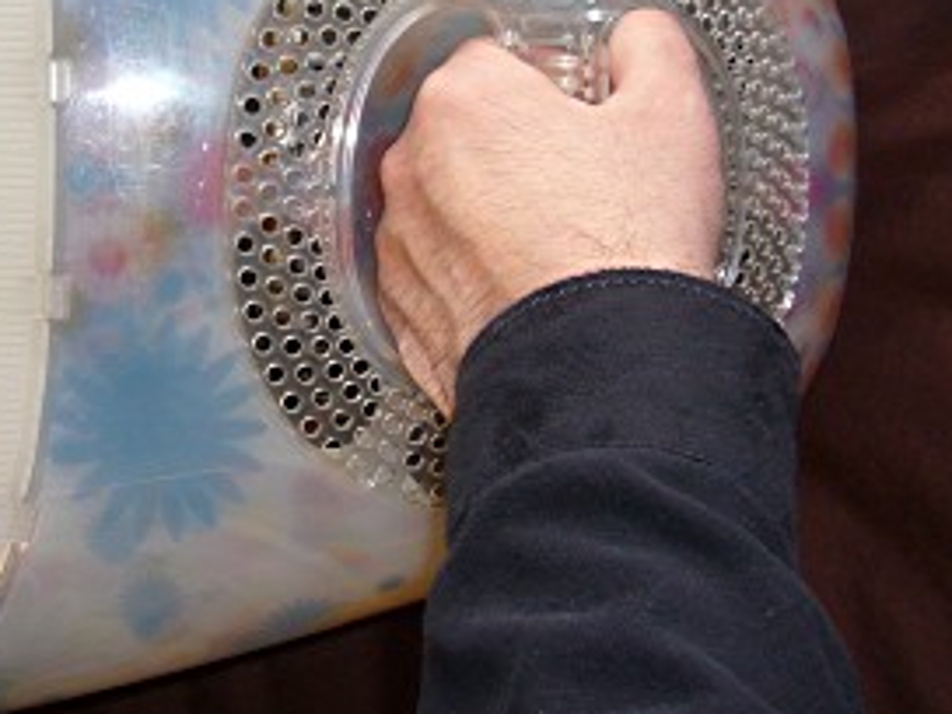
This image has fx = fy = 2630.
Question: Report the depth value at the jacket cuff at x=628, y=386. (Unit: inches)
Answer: 29.6 inches

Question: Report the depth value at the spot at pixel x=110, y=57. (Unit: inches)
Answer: 32.9 inches

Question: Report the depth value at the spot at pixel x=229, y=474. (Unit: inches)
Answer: 34.0 inches

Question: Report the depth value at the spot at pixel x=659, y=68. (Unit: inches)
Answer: 33.9 inches

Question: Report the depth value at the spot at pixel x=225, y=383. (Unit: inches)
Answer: 33.7 inches

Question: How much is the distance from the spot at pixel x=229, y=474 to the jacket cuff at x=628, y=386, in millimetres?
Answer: 164 millimetres

